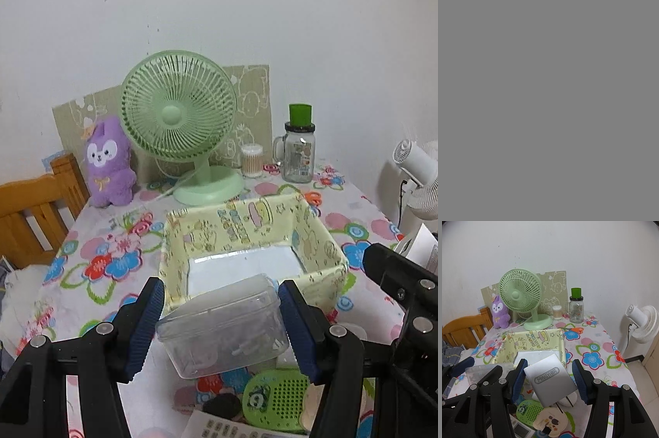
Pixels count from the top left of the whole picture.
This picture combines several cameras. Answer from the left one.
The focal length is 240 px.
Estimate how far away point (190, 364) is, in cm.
9.7
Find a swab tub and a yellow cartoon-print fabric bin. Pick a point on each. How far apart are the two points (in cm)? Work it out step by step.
Swab tub: pixel (252, 161), depth ≈ 58.5 cm
Yellow cartoon-print fabric bin: pixel (248, 218), depth ≈ 34.6 cm
Gap in the image plane ≈ 15.0 cm
Depth gap = 58.5 − 34.6 = 23.9 cm
Straight-line distance = √(gap in the image plane² + depth gap²) = √(15.0² + 23.9²) = 28.2 cm
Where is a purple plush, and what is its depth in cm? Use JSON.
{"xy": [108, 163], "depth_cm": 52.2}
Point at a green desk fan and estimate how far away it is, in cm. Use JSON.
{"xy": [178, 116], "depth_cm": 36.8}
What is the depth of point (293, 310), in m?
0.093
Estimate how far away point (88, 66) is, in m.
0.453
